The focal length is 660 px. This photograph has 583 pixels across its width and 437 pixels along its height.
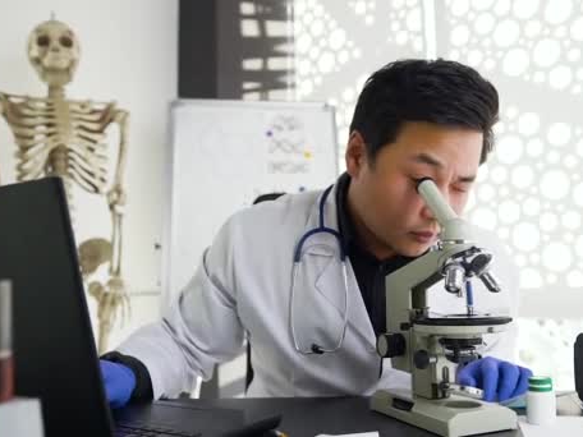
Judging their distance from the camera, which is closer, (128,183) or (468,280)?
(468,280)

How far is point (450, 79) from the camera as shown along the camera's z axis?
4.55 feet

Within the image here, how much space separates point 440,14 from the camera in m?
3.01

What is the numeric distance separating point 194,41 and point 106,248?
124cm

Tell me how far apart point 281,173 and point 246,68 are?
2.55 ft

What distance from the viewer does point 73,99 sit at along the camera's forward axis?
3139 mm

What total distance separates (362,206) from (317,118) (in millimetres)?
1493

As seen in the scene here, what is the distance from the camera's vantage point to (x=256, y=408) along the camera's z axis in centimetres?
119

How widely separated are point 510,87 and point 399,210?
169 centimetres

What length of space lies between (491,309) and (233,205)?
4.93ft

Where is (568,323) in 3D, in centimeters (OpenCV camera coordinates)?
(123, 47, 288)

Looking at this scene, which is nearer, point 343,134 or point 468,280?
point 468,280

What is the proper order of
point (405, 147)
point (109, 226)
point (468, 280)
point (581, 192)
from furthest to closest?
point (109, 226), point (581, 192), point (405, 147), point (468, 280)

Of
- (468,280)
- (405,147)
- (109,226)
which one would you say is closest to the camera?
(468,280)

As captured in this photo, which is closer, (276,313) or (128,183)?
(276,313)

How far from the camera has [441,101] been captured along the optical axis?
4.40 feet

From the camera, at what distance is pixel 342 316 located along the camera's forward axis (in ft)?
4.91

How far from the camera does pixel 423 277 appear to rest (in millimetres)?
1073

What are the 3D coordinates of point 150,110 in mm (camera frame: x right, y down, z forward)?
(-712, -545, 3359)

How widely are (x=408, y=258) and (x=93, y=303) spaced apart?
6.35 feet

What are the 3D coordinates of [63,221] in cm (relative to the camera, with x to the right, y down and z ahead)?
(-20, 0, 58)

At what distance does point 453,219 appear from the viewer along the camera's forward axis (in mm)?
1064

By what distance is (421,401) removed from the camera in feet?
3.48
